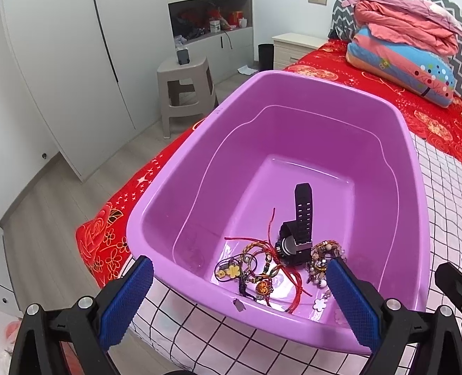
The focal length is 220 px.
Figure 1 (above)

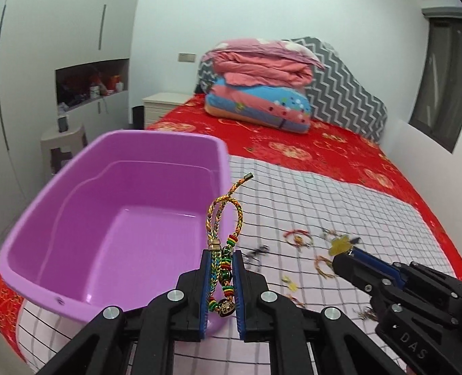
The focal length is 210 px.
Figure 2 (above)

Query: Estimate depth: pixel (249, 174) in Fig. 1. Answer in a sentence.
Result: Judging by eye, pixel (249, 174) in Fig. 1 is 385 millimetres from the camera.
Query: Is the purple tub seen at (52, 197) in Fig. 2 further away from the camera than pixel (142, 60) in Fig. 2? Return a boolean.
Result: False
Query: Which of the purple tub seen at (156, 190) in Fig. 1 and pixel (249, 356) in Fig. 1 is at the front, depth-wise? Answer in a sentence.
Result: Of the purple tub seen at (156, 190) in Fig. 1 and pixel (249, 356) in Fig. 1, the camera is closer to the purple tub seen at (156, 190) in Fig. 1.
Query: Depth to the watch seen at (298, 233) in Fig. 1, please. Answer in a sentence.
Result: Judging by eye, the watch seen at (298, 233) in Fig. 1 is 255 millimetres from the camera.
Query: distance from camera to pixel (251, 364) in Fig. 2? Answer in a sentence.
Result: The distance from the camera to pixel (251, 364) in Fig. 2 is 224 millimetres.
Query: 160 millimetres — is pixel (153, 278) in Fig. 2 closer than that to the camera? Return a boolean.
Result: False
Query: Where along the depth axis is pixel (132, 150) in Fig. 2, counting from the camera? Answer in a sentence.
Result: The image puts pixel (132, 150) in Fig. 2 at a depth of 389 millimetres.
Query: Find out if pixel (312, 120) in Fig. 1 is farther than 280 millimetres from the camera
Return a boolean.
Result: True
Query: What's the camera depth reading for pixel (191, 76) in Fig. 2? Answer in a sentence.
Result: Relative to the camera, pixel (191, 76) in Fig. 2 sits at a depth of 1834 millimetres.
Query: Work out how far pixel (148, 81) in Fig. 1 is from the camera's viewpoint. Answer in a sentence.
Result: The distance from the camera to pixel (148, 81) in Fig. 1 is 1269 millimetres.
